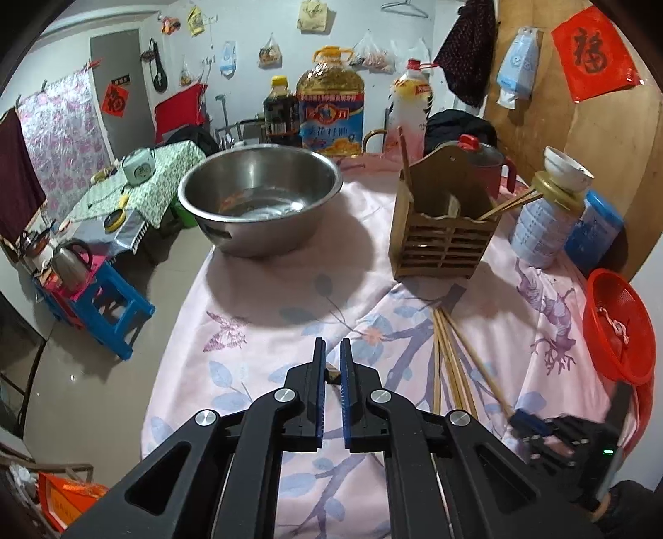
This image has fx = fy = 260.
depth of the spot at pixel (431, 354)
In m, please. Close to 0.306 metres.
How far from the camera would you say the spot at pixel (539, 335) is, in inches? It's about 12.3 inches away.
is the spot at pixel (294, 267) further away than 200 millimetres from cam Yes.
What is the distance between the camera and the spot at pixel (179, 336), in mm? About 312 millimetres from the camera.
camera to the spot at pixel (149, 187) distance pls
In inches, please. Estimated at 45.9 inches.
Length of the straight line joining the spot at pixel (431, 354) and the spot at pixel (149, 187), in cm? It's about 163.8 centimetres.
